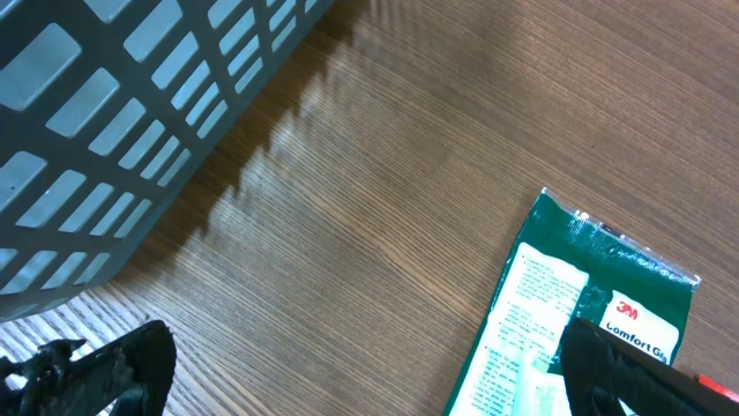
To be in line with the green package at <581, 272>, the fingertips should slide 150 mm to the right.
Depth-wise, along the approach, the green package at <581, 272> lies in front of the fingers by 147 mm.
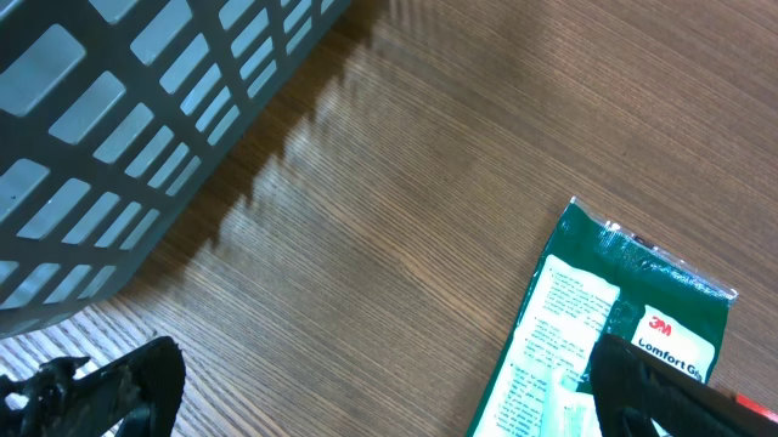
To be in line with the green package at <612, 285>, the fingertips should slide 150 mm to the right.
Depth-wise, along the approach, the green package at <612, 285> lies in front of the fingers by 147 mm.
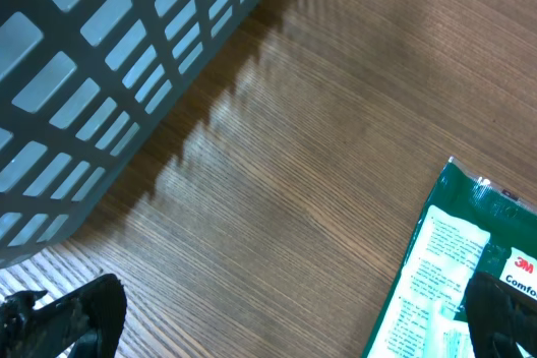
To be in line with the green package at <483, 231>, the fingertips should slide 150 mm to the right.
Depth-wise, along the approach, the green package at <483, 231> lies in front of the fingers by 147 mm.
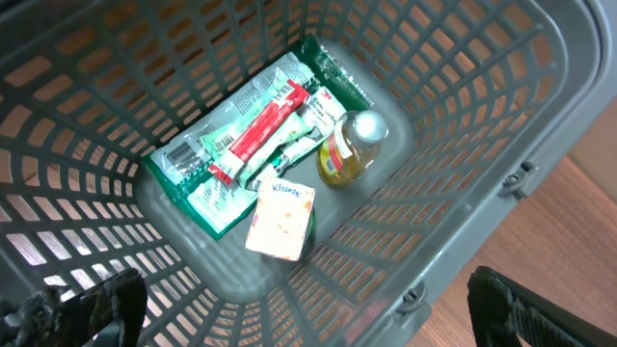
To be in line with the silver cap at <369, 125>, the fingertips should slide 53 mm to the right.
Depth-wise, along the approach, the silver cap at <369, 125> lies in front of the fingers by 191 mm.
